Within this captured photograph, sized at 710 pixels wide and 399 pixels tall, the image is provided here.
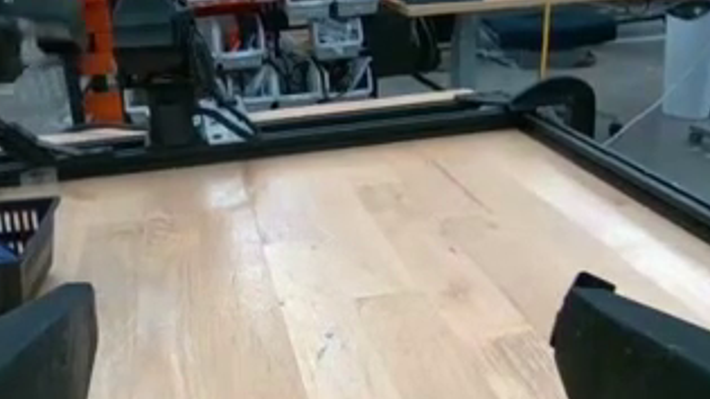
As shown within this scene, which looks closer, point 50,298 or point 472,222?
point 50,298

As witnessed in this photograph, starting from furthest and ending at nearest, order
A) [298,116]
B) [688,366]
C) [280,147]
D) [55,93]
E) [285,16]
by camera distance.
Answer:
[55,93] > [285,16] > [298,116] > [280,147] > [688,366]

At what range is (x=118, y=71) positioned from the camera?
2.348 feet

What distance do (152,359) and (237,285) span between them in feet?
0.32

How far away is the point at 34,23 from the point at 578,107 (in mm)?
598

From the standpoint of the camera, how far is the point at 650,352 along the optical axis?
88 millimetres

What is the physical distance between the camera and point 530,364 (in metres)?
0.41

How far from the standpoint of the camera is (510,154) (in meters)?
0.73

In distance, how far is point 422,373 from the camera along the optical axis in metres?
0.41

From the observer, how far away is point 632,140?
328.7cm

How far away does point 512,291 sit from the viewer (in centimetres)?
48.4

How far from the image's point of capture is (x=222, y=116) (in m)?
0.77

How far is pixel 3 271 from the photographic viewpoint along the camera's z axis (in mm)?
423

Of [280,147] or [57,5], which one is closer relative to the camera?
[57,5]

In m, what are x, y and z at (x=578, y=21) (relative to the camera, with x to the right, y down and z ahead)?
(0.854, -0.697, 2.969)

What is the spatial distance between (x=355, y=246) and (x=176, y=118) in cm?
28.3

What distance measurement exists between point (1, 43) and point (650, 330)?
0.38 metres

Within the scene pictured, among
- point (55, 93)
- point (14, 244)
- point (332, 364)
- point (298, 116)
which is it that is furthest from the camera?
point (55, 93)

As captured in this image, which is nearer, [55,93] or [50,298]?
[50,298]

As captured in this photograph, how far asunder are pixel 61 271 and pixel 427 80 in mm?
2976

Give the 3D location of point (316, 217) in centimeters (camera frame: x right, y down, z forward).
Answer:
(-3.4, 1.5, 60.5)

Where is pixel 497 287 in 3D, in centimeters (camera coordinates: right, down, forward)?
(9.0, 5.7, 49.1)

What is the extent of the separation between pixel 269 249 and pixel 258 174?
0.17 meters
